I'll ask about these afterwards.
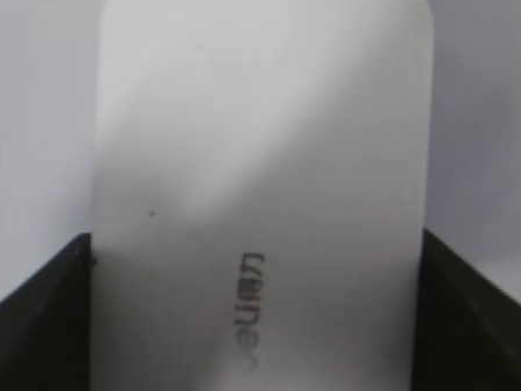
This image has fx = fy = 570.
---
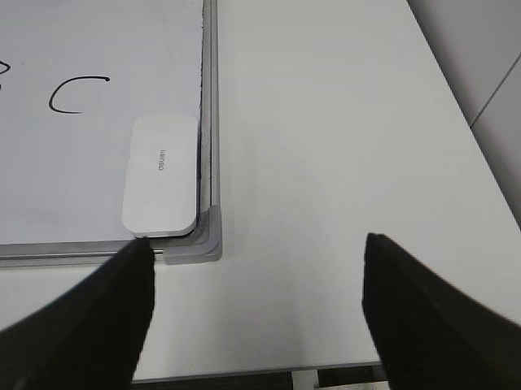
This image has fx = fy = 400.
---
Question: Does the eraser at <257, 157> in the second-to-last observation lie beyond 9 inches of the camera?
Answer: no

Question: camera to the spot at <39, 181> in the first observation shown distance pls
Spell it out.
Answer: six inches

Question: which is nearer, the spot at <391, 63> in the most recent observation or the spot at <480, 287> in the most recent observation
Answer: the spot at <480, 287> in the most recent observation

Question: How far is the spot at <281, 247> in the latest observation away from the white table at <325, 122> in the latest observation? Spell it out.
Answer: six inches

